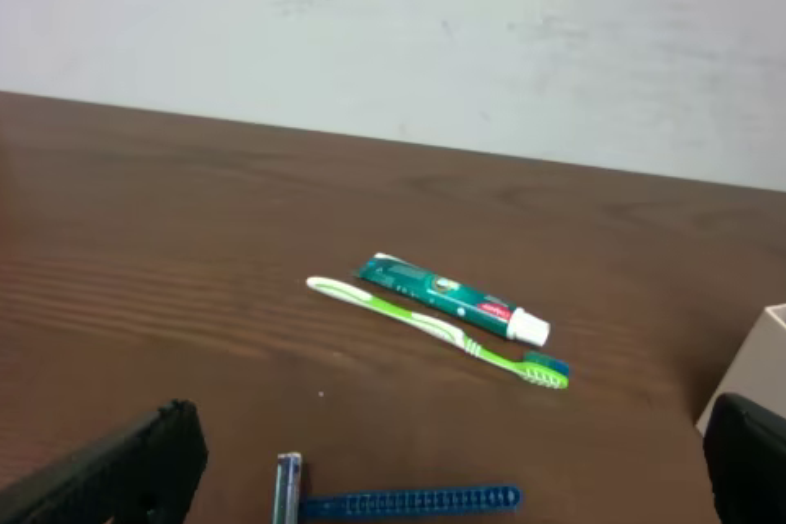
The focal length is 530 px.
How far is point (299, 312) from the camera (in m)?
0.354
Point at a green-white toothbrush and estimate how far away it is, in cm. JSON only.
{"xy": [541, 371], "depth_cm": 32.3}
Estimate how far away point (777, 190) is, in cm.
62.1
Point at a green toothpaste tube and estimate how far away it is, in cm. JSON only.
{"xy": [473, 306], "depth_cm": 35.3}
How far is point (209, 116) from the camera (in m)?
0.615
